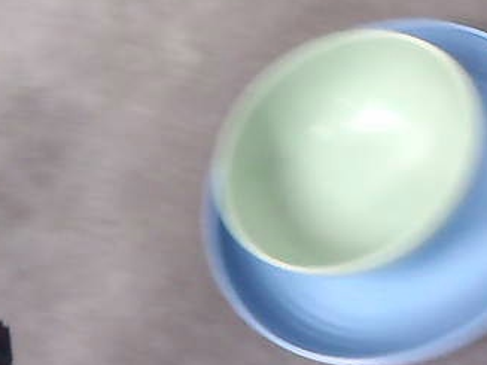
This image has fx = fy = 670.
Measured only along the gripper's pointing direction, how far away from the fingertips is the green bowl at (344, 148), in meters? 0.270
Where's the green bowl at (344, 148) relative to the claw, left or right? right
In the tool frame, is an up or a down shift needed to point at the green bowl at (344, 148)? down
